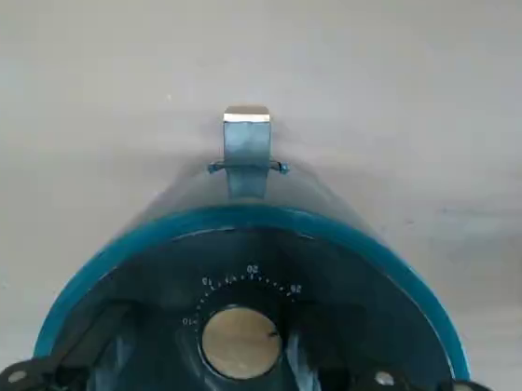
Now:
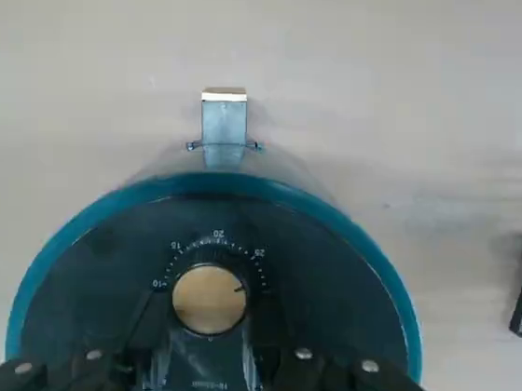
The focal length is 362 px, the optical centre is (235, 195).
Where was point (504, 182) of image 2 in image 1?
out of view
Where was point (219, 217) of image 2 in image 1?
[253, 251]
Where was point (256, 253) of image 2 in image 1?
[292, 289]
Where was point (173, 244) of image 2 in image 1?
[205, 280]
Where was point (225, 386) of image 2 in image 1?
out of view
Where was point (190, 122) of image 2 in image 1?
[209, 139]
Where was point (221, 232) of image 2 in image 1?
[255, 267]
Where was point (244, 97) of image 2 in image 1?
[267, 117]
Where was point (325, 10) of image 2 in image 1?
[344, 24]
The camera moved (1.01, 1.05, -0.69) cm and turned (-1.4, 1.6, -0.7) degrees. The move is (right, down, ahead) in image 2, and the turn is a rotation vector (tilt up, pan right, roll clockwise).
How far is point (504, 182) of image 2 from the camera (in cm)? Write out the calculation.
In image 1: out of view, so can't triangulate
Depth ≈ 42.0 cm
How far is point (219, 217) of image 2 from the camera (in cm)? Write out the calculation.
In image 1: (253, 251)
Lens distortion: small
With the camera's turn undone = (253, 251) rotated by (1.4, -1.6, 0.7) degrees = (242, 242)
Parallax in y = 242 - 217 = 25 px
Pixels from centre = 242 - 195 = 47 px
Depth = (focal length × move down - pixels from centre × move ahead) / parallax = (362 × 1.05 - 47 × (-0.69)) / 25 = (380.1 - (-32.43)) / 25 = 412.53 / 25 = 16.5 cm
